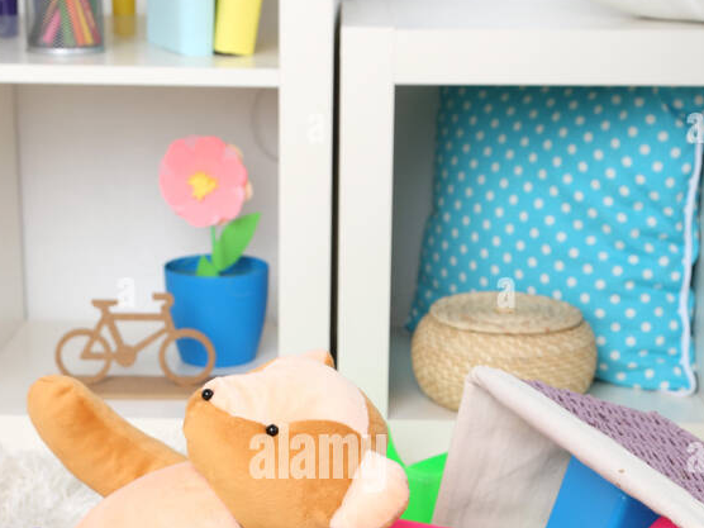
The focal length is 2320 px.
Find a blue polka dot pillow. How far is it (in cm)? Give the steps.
Pixel: (574, 212)
Edges: (441, 99), (690, 310)
Size in pixels = √((690 - 441)² + (310 - 99)²) = 326 px
Real size ≈ 30.9 cm
Distance = focal length · real size / size in pixels = 2320 · 30.9 / 326 = 219.9 cm
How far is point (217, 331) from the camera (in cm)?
222.6
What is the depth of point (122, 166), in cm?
241.8
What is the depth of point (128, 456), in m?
1.66
